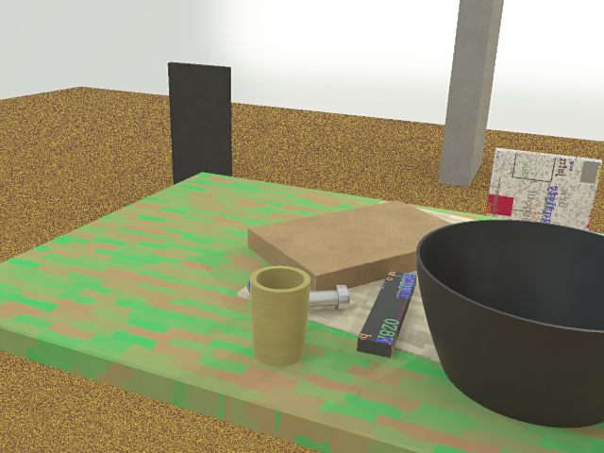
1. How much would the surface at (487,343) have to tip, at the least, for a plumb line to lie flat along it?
About 15 degrees
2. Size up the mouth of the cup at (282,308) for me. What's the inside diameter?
About 4.0 cm
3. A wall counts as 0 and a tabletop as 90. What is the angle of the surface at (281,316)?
About 2 degrees
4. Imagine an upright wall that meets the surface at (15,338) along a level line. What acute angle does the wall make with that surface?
About 0 degrees
